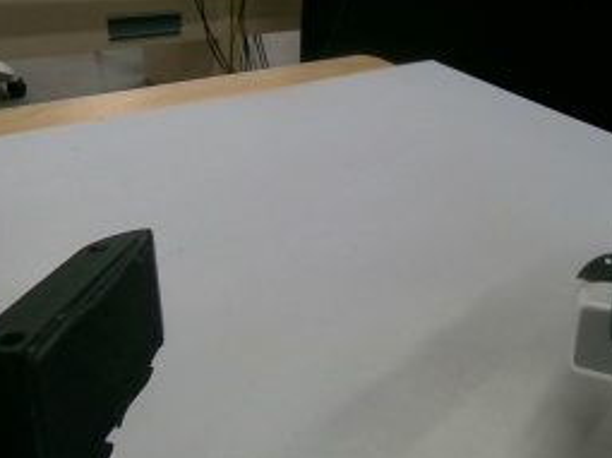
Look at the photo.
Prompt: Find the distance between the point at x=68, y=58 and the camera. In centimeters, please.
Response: around 215.7 centimeters

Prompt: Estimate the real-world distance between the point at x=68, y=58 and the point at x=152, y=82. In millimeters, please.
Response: around 424 millimeters

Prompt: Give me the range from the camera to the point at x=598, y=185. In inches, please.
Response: around 15.3 inches

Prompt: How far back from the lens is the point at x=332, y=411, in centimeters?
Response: around 20.6 centimeters

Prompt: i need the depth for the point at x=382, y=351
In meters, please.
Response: around 0.234 meters

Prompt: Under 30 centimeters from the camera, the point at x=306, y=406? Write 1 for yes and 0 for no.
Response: 1

